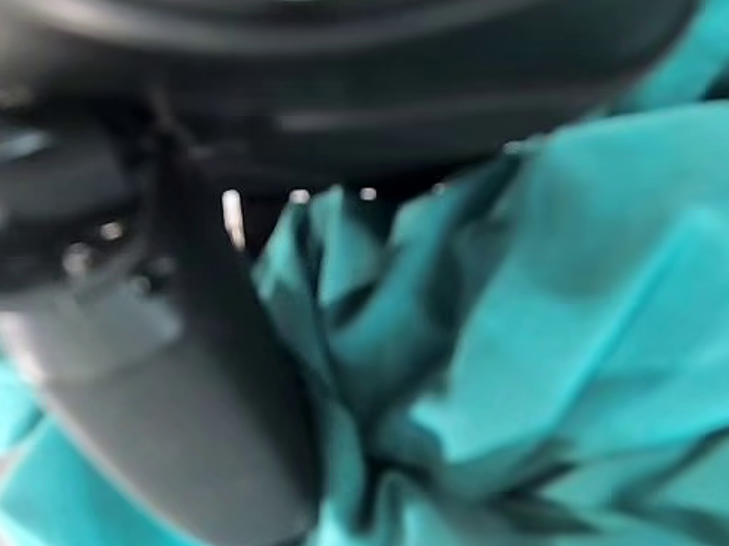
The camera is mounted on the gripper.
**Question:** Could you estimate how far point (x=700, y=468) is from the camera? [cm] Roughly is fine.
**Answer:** About 8 centimeters.

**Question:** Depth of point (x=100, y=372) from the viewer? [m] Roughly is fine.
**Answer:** About 0.06 meters.

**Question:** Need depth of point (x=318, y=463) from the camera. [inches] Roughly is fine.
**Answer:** About 3 inches.

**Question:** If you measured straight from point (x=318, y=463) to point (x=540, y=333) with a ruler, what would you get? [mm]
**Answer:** About 45 millimeters.

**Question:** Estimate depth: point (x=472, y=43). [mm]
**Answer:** About 54 millimeters.

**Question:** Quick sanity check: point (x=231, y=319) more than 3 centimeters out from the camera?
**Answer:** Yes.

